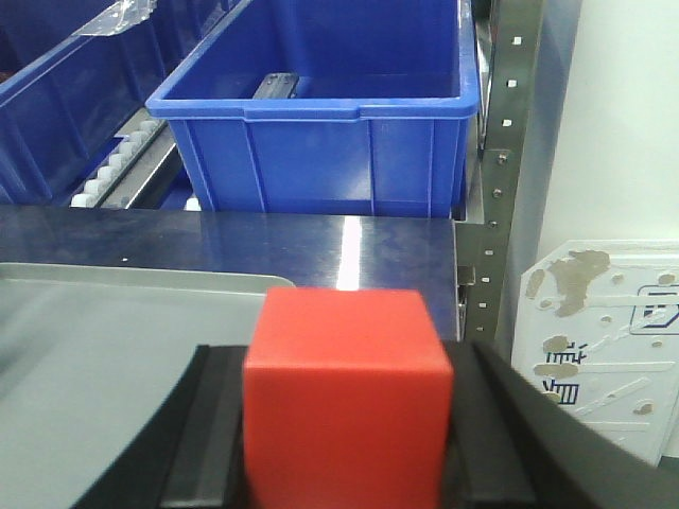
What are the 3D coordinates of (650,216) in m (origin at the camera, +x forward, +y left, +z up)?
(0.777, -0.457, 0.031)

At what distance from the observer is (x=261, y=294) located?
488mm

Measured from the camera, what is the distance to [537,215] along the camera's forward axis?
0.82 m

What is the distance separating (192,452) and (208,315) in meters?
0.40

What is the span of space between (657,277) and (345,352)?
0.89 m

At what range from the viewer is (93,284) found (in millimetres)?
514

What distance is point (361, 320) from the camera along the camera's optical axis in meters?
0.10

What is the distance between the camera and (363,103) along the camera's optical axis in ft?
1.72

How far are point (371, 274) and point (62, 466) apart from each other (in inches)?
11.52

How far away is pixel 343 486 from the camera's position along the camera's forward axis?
0.09 m

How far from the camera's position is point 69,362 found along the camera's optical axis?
428mm

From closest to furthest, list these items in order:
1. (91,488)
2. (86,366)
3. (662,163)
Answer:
(91,488) → (86,366) → (662,163)

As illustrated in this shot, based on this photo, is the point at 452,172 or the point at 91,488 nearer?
the point at 91,488

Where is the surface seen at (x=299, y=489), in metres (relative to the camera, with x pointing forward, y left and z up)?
(0.075, 0.006, -0.036)

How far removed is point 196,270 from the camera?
1.760 ft

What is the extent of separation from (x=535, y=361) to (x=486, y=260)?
0.30 metres

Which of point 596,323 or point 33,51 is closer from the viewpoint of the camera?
point 596,323

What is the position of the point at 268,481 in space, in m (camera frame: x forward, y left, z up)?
(0.075, 0.010, -0.035)

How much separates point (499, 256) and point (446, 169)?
0.738 feet

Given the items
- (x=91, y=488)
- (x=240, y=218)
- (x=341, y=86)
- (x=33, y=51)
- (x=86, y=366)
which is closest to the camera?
(x=91, y=488)

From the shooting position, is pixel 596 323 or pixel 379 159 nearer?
pixel 379 159

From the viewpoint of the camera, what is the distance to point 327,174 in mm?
593

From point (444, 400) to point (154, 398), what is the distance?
356 mm
